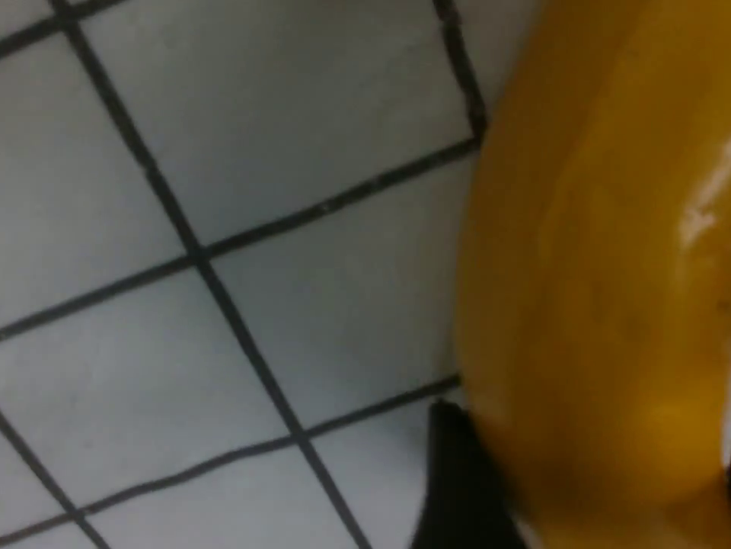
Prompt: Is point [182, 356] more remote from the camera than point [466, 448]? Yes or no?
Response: Yes.

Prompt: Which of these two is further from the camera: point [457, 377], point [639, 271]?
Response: Point [457, 377].

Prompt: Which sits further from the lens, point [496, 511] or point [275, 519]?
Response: Point [275, 519].

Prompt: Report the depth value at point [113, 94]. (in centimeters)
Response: Approx. 10.0 cm.

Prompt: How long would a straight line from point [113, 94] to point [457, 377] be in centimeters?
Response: Approx. 7.3 cm.

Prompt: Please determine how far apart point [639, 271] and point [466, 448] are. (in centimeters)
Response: Approx. 3.4 cm.

